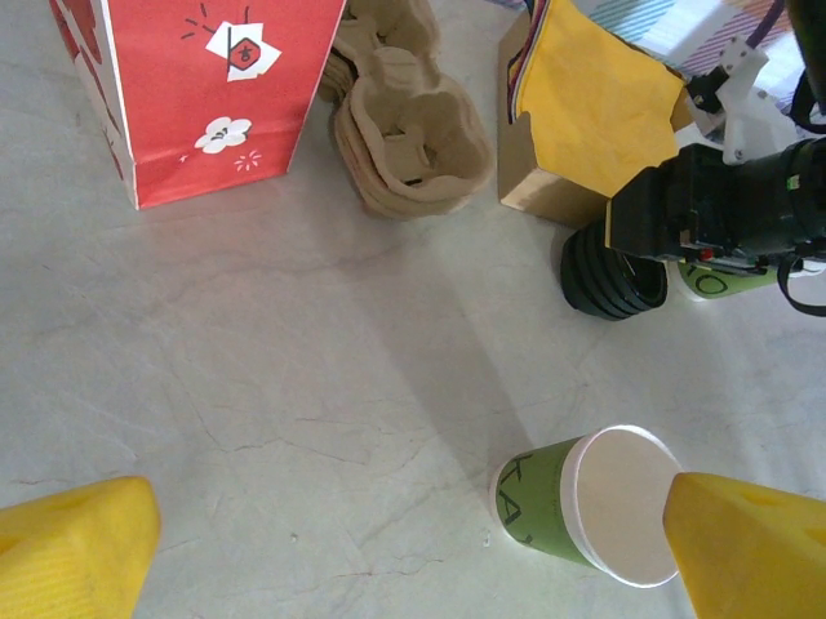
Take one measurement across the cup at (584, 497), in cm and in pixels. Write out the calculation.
Physical size ≈ 7.2 cm
Edge pixels: (582, 564), (587, 435)
Size in pixels = √((587 - 582)² + (564 - 435)²) = 129 px
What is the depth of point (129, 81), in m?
0.235
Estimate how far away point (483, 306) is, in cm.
42.1
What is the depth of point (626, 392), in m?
0.453
